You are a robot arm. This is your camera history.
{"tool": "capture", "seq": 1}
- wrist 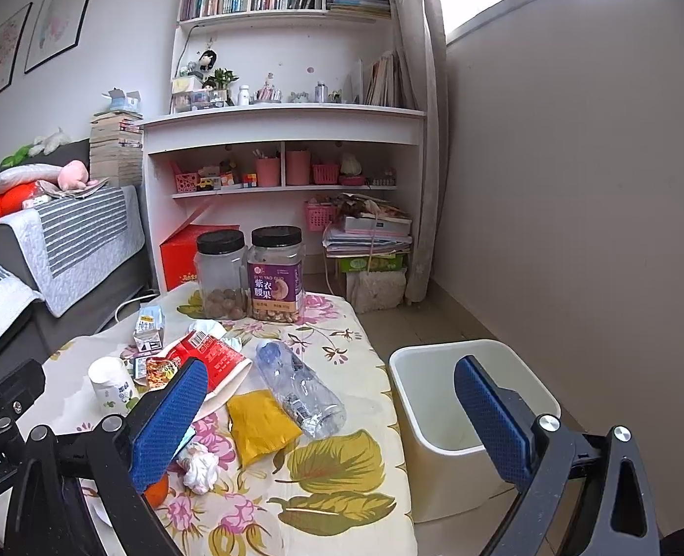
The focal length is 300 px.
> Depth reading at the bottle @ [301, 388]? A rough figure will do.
0.33 m
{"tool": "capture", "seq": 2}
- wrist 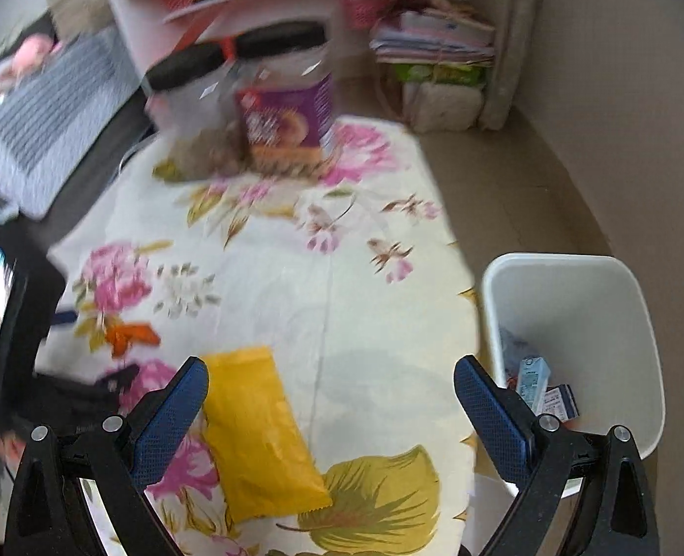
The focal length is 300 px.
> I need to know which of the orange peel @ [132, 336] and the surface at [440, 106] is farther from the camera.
the surface at [440, 106]
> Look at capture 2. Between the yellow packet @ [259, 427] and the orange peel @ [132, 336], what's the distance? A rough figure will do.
0.17 m
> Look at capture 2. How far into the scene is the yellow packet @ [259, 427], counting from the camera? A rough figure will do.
0.18 m
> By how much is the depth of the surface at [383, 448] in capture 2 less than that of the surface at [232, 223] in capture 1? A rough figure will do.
1.17 m
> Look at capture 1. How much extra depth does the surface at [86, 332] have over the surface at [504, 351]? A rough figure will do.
0.28 m
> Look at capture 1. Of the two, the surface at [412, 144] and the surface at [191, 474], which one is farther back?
the surface at [412, 144]
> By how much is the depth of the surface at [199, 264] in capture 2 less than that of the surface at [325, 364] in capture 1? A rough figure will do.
0.17 m
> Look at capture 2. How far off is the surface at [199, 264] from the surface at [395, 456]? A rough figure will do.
0.24 m
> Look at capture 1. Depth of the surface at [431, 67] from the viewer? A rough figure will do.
0.81 m
